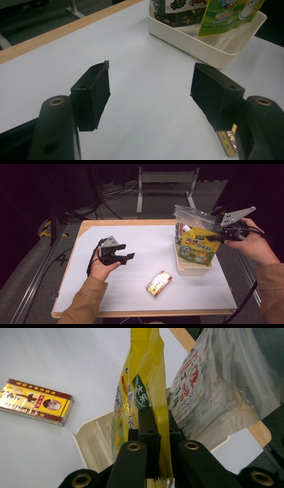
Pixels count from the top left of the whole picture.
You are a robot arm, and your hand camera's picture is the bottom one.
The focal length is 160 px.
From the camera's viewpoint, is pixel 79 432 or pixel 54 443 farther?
pixel 54 443

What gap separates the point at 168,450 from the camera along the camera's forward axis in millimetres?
75

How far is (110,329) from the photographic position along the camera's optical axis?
0.438 metres

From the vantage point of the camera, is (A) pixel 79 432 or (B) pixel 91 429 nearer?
(A) pixel 79 432

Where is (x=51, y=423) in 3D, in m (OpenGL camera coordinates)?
(-0.171, -0.028, -0.305)

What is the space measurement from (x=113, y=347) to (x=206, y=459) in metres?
0.407

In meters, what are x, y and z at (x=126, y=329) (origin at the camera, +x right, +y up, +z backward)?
(-0.042, 0.217, -0.451)

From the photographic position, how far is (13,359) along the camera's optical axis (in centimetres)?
34.5

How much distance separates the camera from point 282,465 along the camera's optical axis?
44.66 inches

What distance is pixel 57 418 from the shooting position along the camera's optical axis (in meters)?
0.295

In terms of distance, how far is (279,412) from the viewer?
1364mm

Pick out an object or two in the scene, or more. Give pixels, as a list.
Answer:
- pouch [139,386]

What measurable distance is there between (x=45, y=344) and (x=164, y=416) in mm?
410

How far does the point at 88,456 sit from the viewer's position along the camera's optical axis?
0.283m

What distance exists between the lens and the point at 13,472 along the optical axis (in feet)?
0.877

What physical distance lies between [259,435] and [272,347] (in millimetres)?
415

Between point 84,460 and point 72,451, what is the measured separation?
0.084m

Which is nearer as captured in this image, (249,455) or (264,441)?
(249,455)
